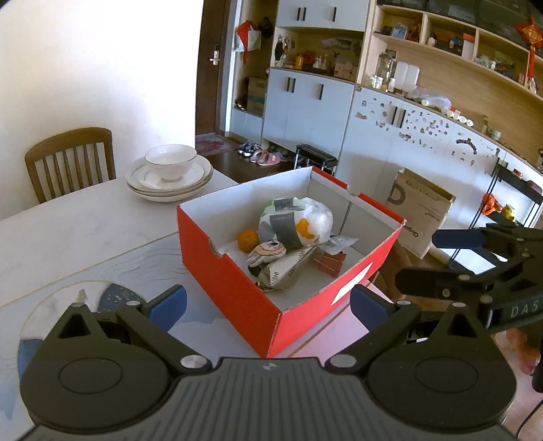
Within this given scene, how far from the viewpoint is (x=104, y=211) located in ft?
1.422

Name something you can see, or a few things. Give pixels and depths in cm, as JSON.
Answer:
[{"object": "round patterned pouch", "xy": [266, 253], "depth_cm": 33.9}, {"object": "floor", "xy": [244, 165], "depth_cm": 240.7}, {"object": "crumpled paper carton", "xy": [288, 271], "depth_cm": 31.4}, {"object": "wooden chair", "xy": [71, 159], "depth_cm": 84.1}, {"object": "blue-patterned mat", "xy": [112, 292], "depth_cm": 29.8}, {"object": "red cardboard box", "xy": [234, 285], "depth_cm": 25.6}]

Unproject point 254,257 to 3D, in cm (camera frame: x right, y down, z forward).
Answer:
(-2.1, 4.5, 34.4)

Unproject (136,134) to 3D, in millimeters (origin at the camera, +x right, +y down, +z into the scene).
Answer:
(-644, -441, 1050)

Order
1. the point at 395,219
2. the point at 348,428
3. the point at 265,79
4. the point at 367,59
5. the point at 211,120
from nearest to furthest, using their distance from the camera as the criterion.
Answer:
the point at 348,428 < the point at 395,219 < the point at 367,59 < the point at 265,79 < the point at 211,120

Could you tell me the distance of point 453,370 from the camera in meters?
0.045

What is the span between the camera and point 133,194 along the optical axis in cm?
49.4

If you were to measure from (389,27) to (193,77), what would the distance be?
1547 millimetres

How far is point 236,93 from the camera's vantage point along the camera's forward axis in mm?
2692

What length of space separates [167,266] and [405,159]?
5.688ft

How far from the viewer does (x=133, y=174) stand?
48.0 centimetres

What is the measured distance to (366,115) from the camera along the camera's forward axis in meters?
1.677

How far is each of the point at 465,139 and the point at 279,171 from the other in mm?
1651

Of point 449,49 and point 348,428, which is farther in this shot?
point 449,49

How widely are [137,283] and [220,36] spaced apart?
305.7 cm

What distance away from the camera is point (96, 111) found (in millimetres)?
843

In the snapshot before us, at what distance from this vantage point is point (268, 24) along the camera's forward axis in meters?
2.163

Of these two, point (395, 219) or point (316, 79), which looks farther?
point (316, 79)
